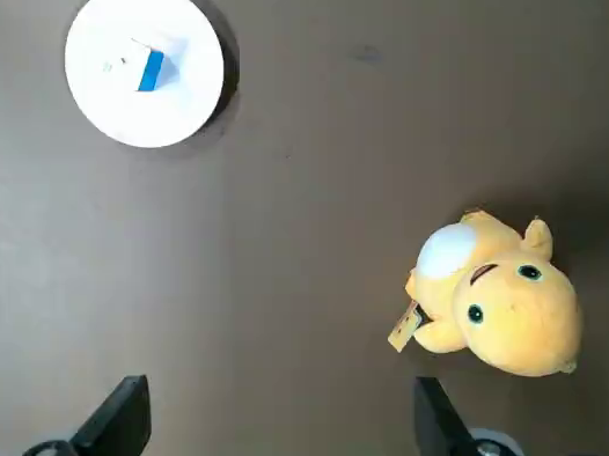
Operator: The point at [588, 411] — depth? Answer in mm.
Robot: 644 mm
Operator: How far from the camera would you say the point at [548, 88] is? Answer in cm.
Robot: 54 cm
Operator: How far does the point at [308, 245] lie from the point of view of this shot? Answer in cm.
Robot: 59 cm
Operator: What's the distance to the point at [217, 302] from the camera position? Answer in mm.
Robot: 604 mm
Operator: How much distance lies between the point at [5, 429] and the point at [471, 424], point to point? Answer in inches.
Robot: 26 in
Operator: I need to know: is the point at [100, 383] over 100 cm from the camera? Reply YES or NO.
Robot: NO
